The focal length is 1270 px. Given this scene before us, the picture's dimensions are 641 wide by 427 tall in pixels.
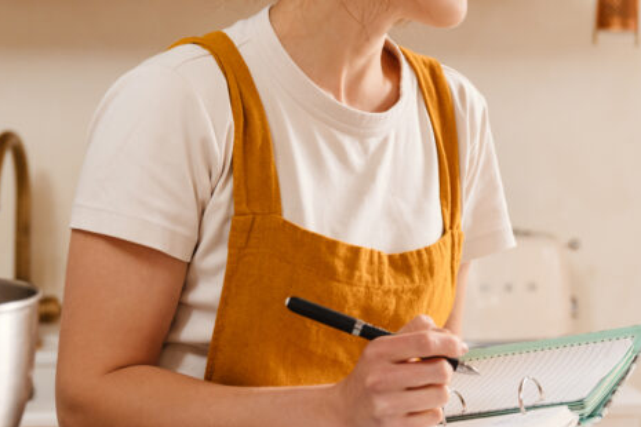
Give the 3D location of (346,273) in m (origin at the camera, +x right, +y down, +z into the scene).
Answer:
(0.03, 0.06, 1.29)

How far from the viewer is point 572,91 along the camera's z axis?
8.83 ft

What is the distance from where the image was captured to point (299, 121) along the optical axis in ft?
4.38

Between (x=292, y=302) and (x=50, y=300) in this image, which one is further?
(x=50, y=300)

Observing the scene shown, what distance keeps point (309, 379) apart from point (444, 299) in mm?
215

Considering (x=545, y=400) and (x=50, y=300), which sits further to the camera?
(x=50, y=300)

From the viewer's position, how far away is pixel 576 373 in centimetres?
109

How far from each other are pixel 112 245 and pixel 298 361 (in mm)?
222

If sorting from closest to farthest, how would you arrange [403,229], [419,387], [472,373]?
[419,387] < [472,373] < [403,229]

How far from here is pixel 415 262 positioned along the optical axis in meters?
1.36

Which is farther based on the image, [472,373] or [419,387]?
[472,373]

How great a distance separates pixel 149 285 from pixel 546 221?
1.64m

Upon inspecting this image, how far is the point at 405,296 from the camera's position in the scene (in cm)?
135

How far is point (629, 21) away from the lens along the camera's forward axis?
2.63m

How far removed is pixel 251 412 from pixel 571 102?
5.73 feet

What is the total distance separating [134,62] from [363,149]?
4.67 feet

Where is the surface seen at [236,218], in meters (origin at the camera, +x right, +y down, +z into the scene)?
(-0.08, 0.00, 1.25)

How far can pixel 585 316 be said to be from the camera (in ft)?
8.94

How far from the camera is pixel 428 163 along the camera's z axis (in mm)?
1443

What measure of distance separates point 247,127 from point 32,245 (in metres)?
1.51

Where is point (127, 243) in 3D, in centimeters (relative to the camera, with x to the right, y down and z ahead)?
(-18, 3, 121)

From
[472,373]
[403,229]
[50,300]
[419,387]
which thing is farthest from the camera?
[50,300]

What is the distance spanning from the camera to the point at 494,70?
2.70 metres
